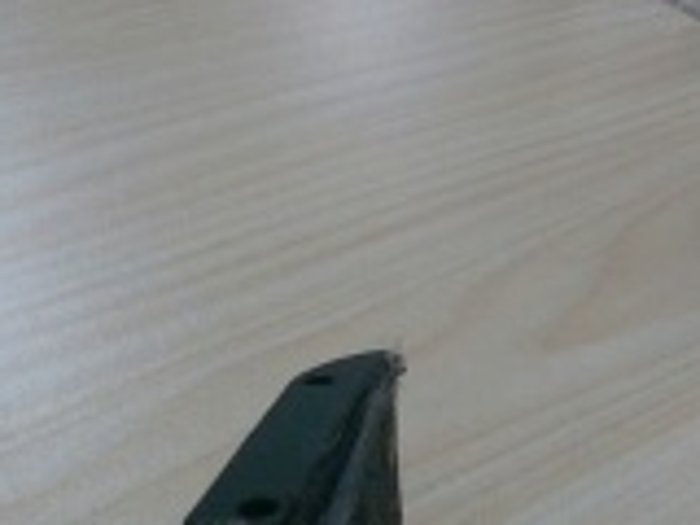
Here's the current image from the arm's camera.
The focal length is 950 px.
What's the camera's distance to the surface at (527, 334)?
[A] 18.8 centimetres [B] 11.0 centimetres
[A]
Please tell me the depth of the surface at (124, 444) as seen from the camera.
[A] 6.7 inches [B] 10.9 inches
[A]
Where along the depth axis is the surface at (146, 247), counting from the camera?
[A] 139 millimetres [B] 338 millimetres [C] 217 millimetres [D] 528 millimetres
[C]
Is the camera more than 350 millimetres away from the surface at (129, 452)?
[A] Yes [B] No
[B]
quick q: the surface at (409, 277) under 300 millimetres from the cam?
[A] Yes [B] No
[A]
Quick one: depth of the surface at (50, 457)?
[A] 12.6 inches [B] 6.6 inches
[B]
